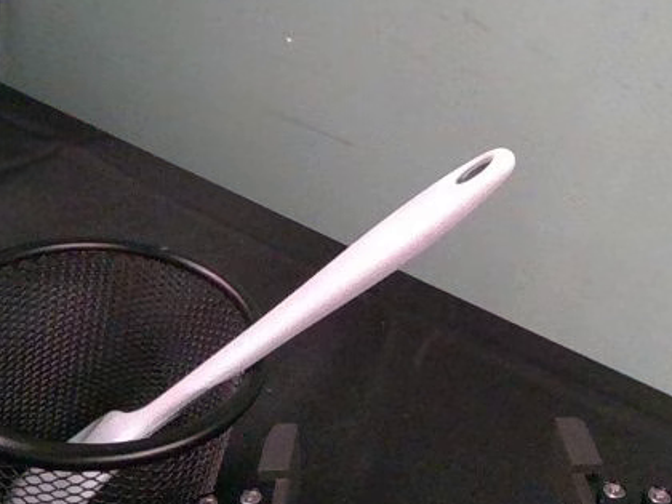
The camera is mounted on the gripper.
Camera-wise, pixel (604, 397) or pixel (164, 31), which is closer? Pixel (604, 397).
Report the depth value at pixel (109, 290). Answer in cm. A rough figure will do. Around 22 centimeters.
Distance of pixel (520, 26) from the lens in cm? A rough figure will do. Around 63 centimeters.
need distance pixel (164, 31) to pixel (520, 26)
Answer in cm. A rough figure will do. Around 44 centimeters.
